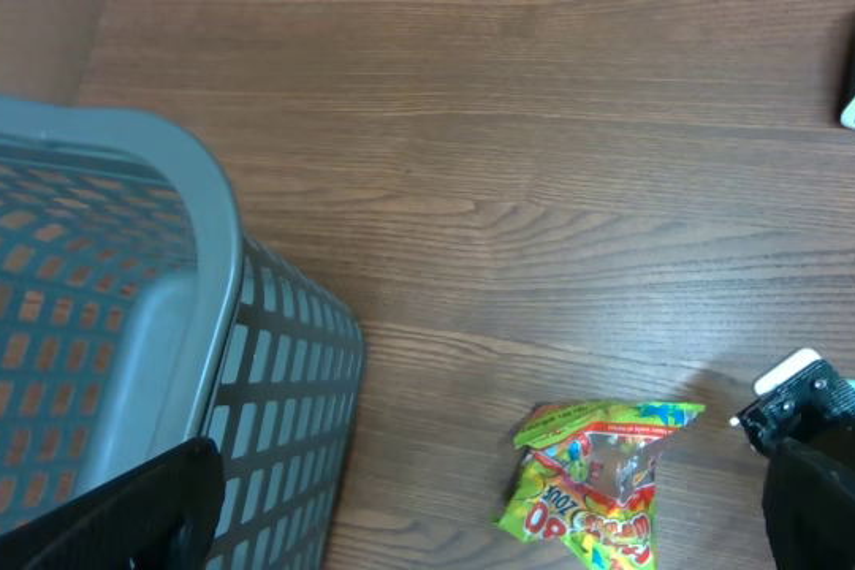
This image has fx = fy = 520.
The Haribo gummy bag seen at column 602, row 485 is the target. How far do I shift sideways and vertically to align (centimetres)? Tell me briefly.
About 8.6cm right and 23.0cm down.
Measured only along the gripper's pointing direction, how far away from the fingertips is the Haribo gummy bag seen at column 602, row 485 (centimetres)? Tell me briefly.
The Haribo gummy bag seen at column 602, row 485: 20.9cm.
